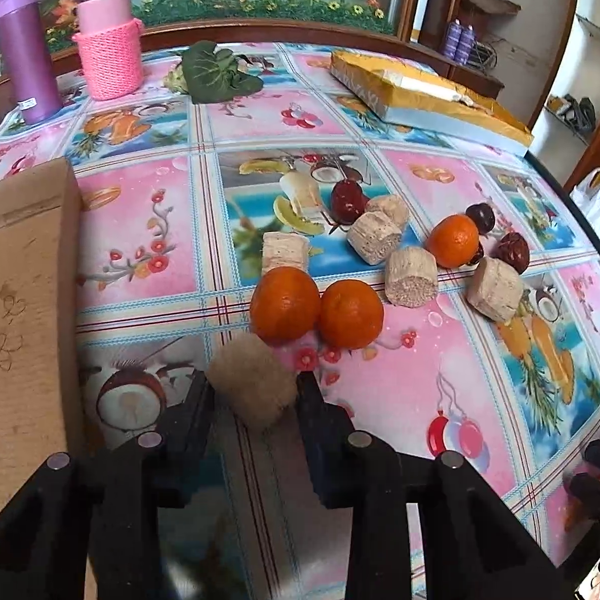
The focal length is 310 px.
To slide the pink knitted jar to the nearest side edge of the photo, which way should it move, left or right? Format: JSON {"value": "left"}
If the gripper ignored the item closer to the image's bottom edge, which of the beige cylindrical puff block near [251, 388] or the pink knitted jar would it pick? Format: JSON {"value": "the pink knitted jar"}
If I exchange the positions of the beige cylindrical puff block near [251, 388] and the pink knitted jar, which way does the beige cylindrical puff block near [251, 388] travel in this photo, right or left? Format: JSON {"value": "left"}
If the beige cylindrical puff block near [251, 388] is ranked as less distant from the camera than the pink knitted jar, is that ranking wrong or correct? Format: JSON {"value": "correct"}
